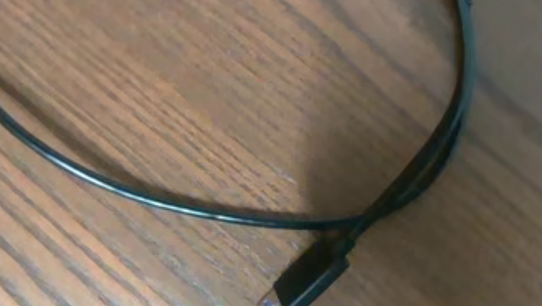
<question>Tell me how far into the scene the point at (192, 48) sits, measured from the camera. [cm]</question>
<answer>21.9 cm</answer>
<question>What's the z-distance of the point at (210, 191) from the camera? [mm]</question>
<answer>206 mm</answer>
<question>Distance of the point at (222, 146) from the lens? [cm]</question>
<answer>21.0 cm</answer>
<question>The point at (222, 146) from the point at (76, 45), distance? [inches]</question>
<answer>2.9 in</answer>
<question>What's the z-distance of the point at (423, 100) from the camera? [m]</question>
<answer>0.214 m</answer>
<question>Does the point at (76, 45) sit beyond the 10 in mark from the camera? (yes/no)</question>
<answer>no</answer>
